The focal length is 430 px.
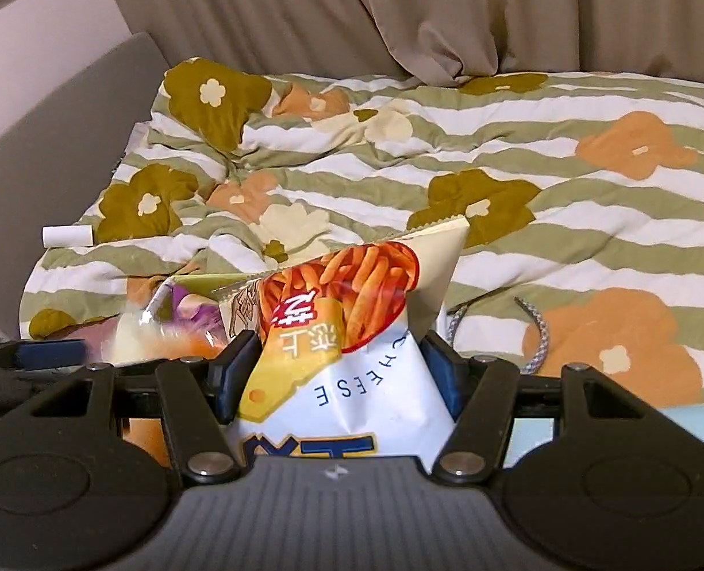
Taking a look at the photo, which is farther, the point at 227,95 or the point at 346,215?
the point at 227,95

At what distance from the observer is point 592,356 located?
50.5 cm

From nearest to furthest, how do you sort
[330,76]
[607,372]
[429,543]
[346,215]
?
[429,543] → [607,372] → [346,215] → [330,76]

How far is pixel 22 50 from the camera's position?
0.850 meters

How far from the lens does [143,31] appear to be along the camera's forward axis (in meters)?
1.195

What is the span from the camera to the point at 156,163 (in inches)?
39.83

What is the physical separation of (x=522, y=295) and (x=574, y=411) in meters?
0.573

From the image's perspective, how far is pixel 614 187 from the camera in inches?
25.64

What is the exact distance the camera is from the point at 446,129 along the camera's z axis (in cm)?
90.7

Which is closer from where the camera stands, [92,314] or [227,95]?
[92,314]

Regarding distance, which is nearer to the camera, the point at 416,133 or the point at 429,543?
the point at 429,543

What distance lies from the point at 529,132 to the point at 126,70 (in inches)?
48.60

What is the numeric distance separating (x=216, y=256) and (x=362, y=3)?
32.25 inches

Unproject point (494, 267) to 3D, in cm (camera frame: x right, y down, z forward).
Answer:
(21.9, -2.5, 63.4)

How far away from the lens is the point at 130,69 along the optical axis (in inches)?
45.61

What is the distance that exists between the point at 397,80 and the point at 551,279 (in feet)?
2.642

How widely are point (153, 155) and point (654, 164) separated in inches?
47.29

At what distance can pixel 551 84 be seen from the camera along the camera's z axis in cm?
89.8

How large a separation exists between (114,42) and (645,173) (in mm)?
1625

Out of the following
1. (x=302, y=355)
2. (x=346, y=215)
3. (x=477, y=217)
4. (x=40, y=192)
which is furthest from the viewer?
(x=40, y=192)

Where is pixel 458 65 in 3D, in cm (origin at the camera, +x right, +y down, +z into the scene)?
(29.1, -57.7, 100.7)

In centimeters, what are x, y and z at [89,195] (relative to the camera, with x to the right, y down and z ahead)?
(-77.1, -25.0, 107.0)

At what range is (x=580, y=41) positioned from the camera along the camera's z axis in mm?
916
